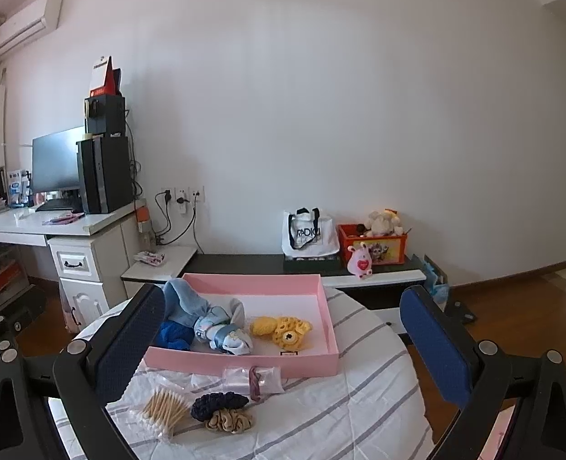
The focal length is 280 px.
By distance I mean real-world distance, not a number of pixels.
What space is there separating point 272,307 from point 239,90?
1.230m

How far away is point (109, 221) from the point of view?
1182mm

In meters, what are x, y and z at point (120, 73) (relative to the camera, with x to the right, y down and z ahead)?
(-0.942, -0.880, 1.222)

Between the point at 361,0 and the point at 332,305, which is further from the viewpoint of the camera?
the point at 361,0

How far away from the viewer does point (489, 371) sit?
0.174ft

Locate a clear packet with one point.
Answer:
[255, 378]

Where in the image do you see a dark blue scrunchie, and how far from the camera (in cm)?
[219, 405], 28.3 cm

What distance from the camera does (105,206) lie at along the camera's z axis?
1235mm

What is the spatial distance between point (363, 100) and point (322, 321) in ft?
4.232

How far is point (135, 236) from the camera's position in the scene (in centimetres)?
143.9

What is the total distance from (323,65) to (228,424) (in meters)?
1.561

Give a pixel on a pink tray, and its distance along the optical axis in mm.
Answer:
(330, 364), 366 mm

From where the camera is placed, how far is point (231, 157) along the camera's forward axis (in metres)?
1.477

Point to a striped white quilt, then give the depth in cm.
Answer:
[330, 437], 26.8 cm

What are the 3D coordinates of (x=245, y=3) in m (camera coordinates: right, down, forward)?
(-0.212, -1.278, 1.202)

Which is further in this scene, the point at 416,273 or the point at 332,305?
the point at 416,273

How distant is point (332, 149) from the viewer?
1.463 metres

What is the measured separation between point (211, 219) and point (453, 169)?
1512 millimetres

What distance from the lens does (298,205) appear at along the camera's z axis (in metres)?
1.560

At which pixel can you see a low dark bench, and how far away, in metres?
[284,267], 1.447 metres

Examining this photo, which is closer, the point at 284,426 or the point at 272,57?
the point at 284,426

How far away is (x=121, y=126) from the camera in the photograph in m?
1.308
